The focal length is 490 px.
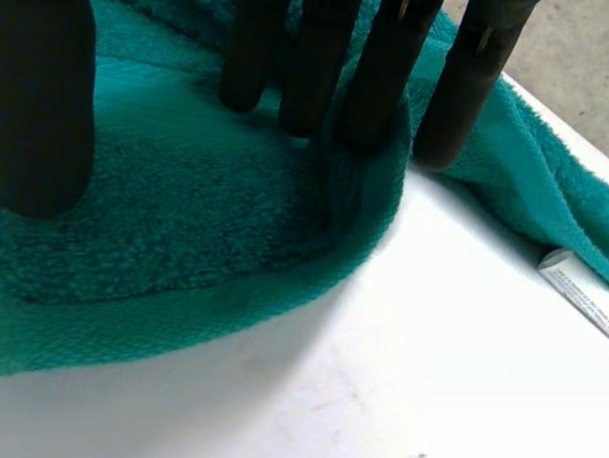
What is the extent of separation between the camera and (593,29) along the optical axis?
54.7 centimetres

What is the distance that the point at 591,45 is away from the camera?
0.55 meters

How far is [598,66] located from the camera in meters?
0.56

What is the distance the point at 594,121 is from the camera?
580mm
